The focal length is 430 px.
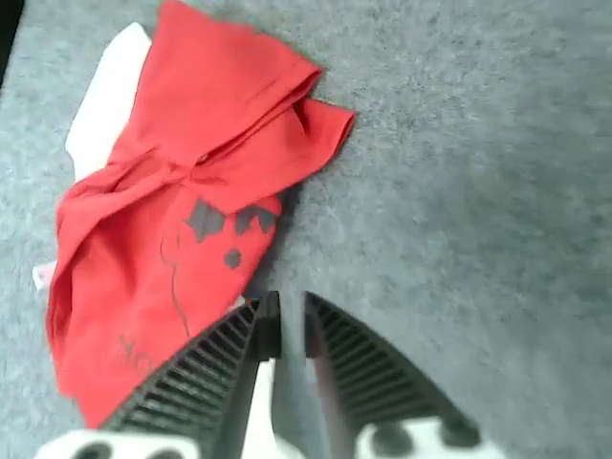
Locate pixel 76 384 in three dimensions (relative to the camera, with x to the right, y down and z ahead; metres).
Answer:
(-0.138, 0.093, 0.262)

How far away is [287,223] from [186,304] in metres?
0.077

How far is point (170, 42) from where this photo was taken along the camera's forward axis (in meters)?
0.242

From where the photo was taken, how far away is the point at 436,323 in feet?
0.778

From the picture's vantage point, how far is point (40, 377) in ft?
0.968

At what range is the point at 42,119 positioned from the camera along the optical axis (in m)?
0.325

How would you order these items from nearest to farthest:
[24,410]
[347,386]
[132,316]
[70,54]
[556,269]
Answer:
[347,386], [556,269], [132,316], [24,410], [70,54]

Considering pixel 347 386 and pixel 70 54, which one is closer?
pixel 347 386

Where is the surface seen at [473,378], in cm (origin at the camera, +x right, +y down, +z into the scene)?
(9.0, 7.8, 22.9)

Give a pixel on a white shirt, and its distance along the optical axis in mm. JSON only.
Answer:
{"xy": [103, 96], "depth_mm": 274}

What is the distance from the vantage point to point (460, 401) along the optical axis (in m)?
0.230

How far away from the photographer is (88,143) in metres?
0.271

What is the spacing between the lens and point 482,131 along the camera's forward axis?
24.6cm

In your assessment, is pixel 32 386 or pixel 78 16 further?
pixel 78 16

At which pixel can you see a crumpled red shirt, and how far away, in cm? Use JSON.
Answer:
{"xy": [183, 219], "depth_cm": 24.4}

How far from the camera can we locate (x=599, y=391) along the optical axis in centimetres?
21.5

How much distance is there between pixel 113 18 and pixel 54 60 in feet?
0.186

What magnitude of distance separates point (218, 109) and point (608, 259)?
220 millimetres

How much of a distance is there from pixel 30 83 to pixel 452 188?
322 mm
